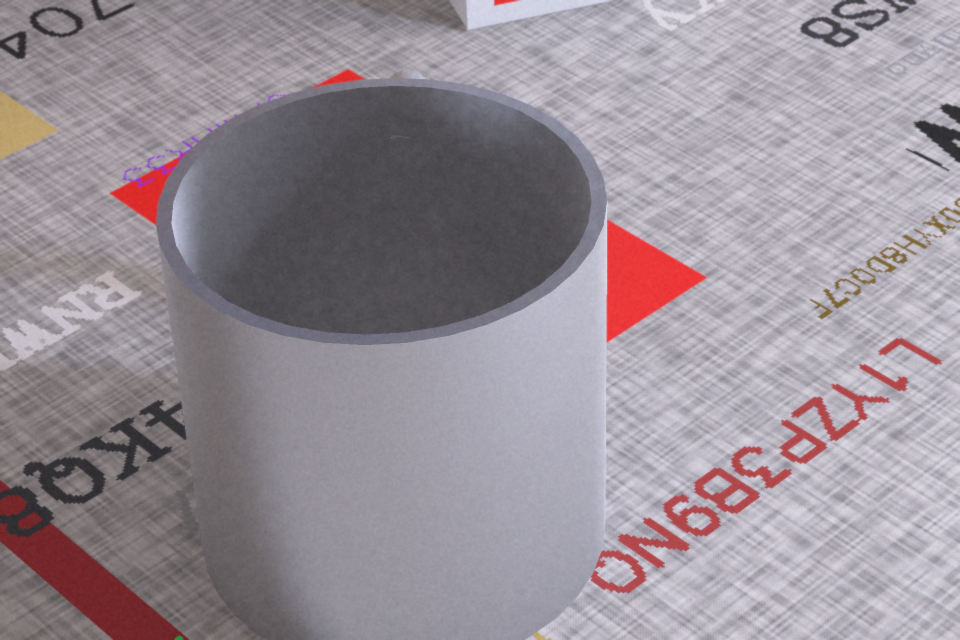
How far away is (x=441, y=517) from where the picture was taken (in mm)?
452

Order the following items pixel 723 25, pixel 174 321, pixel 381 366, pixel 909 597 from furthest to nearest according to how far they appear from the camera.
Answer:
pixel 723 25, pixel 909 597, pixel 174 321, pixel 381 366

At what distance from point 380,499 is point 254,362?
0.04 meters

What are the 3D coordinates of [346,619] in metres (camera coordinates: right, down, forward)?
(-0.027, 0.060, 0.469)

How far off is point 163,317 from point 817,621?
18.0 cm

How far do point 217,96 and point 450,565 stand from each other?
22.3cm

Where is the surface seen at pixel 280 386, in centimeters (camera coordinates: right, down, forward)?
(-3.7, 1.2, 43.5)

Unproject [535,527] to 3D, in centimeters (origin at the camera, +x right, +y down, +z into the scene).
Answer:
(1.1, 4.1, 46.7)

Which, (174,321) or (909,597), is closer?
(174,321)

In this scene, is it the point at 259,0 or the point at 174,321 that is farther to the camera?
the point at 259,0

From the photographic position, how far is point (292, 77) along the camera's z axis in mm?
650

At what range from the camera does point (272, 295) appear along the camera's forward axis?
20.09 inches

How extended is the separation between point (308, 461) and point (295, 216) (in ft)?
0.25

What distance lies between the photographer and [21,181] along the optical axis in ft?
2.02

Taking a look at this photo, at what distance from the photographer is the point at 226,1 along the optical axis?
2.239ft

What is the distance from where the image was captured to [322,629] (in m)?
0.47

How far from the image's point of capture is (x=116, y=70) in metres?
0.66

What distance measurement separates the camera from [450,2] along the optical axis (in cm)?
67.7

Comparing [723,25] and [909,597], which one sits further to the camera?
[723,25]

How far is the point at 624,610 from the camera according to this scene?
0.49 m

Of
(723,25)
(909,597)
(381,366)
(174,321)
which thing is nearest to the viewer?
(381,366)

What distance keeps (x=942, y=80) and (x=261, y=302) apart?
22.5cm

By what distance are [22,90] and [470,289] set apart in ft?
0.62
